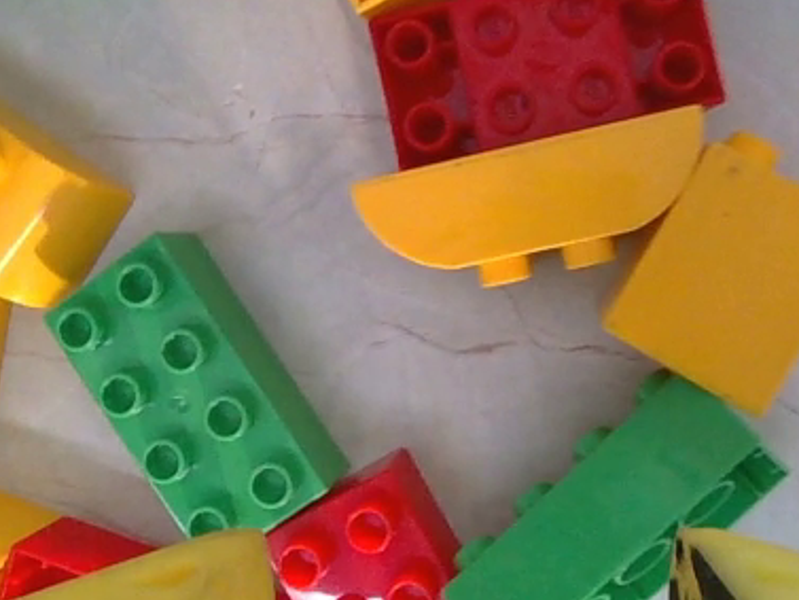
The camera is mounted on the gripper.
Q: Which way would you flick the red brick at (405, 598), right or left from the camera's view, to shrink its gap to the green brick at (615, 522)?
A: right
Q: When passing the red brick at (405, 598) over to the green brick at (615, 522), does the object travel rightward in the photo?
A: yes
